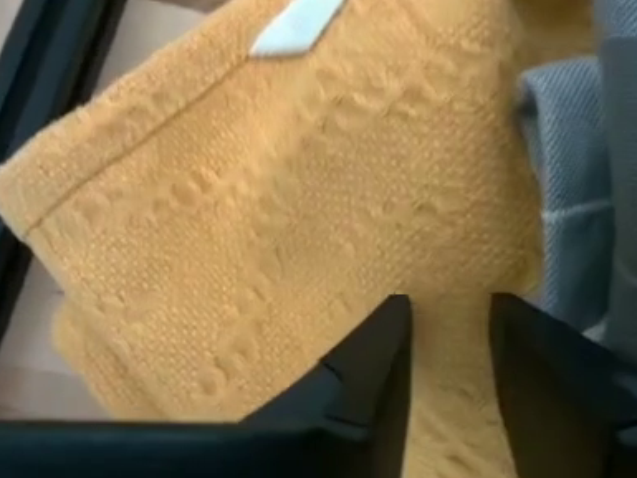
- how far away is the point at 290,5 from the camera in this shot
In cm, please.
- approximately 12.4 centimeters
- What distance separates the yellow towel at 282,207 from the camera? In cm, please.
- approximately 12.3 centimeters
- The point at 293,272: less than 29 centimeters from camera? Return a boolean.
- true
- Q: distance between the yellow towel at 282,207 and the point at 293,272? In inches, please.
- approximately 0.6 inches
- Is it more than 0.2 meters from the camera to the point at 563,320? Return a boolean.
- false
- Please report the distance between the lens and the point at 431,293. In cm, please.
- approximately 10.7 centimeters
